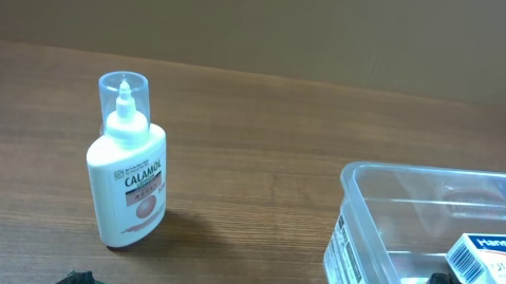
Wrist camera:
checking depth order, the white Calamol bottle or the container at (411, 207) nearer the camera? Between the white Calamol bottle and the container at (411, 207), the lens is nearest to the white Calamol bottle.
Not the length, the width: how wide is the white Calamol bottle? The width of the white Calamol bottle is 5.8 centimetres.
